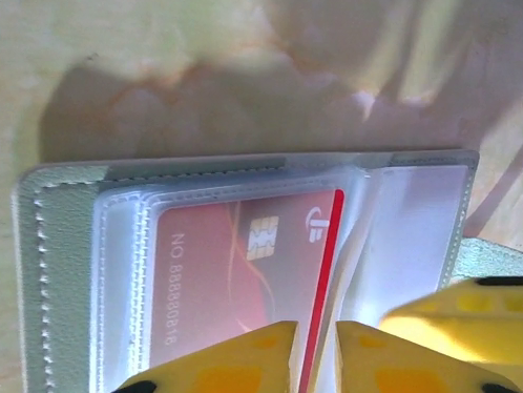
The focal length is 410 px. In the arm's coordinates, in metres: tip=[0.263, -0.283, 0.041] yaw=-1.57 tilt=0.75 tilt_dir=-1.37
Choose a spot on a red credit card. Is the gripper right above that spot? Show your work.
Red credit card: pixel (243, 266)
Where the gripper would land: (270, 281)
Error right in the picture ~ -0.007 m
Error up in the picture ~ 0.008 m
Picture right, in the arm's axes = (cos(yaw), sin(yaw)) = (cos(-1.57), sin(-1.57)) = (0.001, -1.000)
Picture up, in the arm's axes = (-sin(yaw), cos(yaw)) = (1.000, 0.001)
Move = error right * picture right + error up * picture up = -0.007 * (0.001, -1.000) + 0.008 * (1.000, 0.001) = (0.008, 0.007) m
New position = tip + move = (0.263, -0.283) + (0.008, 0.007) = (0.271, -0.276) m
Distance to move = sqrt(0.008**2 + 0.007**2) = 0.011 m
Lined up (within 0.02 m)? 0.011 < 0.02, so yes
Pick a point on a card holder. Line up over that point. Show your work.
Card holder: pixel (315, 240)
Where the gripper would land: (270, 281)
Error right in the picture ~ 0.016 m
Error up in the picture ~ 0.007 m
Picture right, in the arm's axes = (cos(yaw), sin(yaw)) = (cos(-1.57), sin(-1.57)) = (0.001, -1.000)
Picture up, in the arm's axes = (-sin(yaw), cos(yaw)) = (1.000, 0.001)
Move = error right * picture right + error up * picture up = 0.016 * (0.001, -1.000) + 0.007 * (1.000, 0.001) = (0.007, -0.016) m
New position = tip + move = (0.263, -0.283) + (0.007, -0.016) = (0.270, -0.299) m
Distance to move = sqrt(0.007**2 + (-0.016)**2) = 0.017 m
Lined up already (within 0.02 m)? 0.017 < 0.02, so yes
